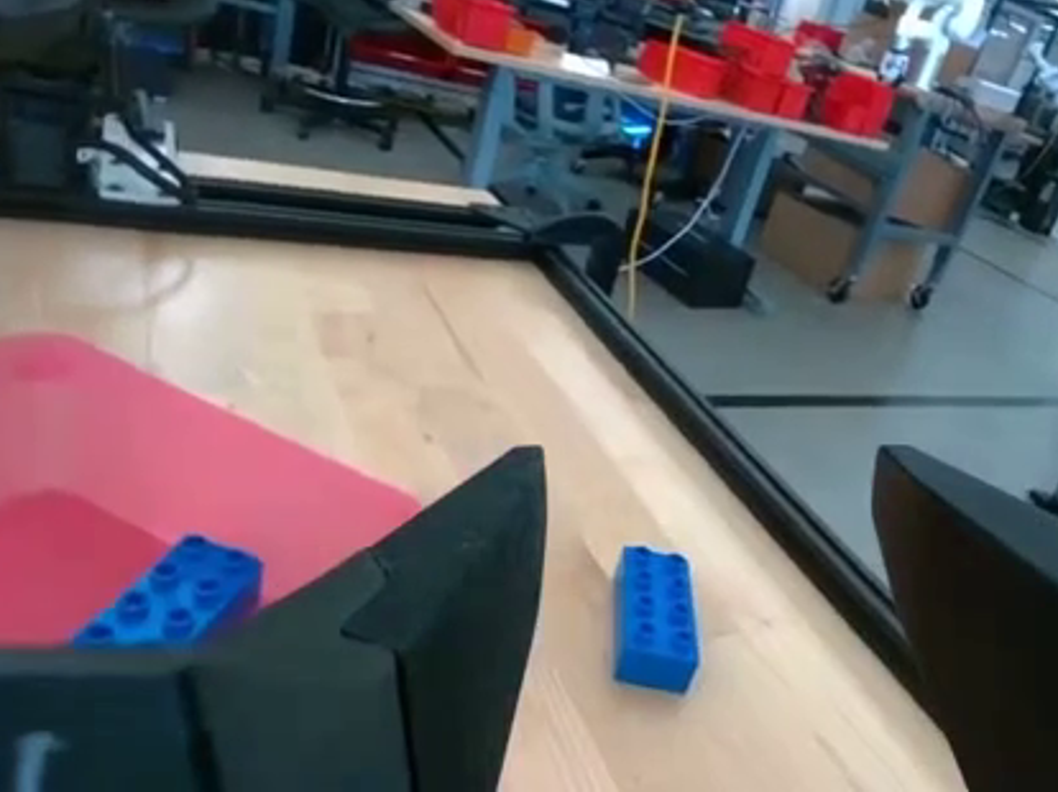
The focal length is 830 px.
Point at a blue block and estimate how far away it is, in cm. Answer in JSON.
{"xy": [658, 634], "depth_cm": 33.8}
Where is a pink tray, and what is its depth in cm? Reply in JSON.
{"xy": [26, 417], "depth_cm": 32.0}
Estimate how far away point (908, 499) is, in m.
0.095
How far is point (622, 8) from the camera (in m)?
2.724
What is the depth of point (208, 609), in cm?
28.5
